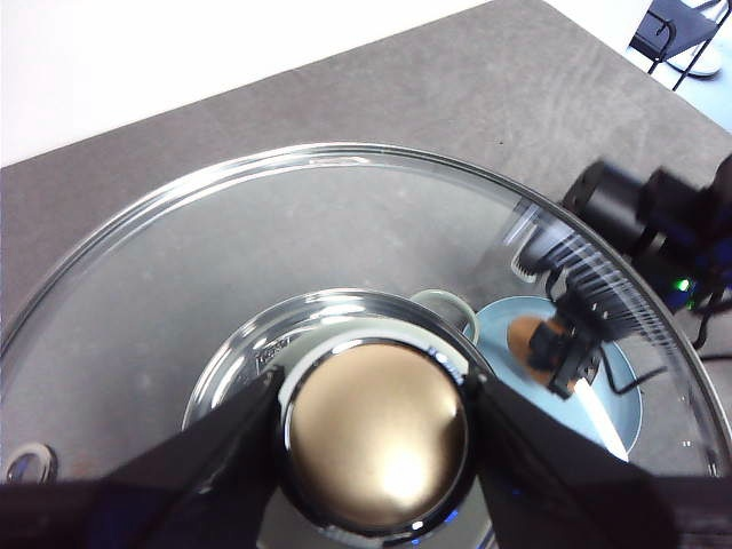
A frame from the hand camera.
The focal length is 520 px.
**Question:** Is the point at [382, 33] in excess of 120 centimetres from the lens? (yes/no)
**Answer:** No

**Question:** Identify the one closer to the camera: the point at [146, 486] or the point at [504, 472].
**Answer:** The point at [146, 486]

**Question:** How far from the camera would you say the point at [711, 454] is in cm?
**Answer:** 17.3 centimetres

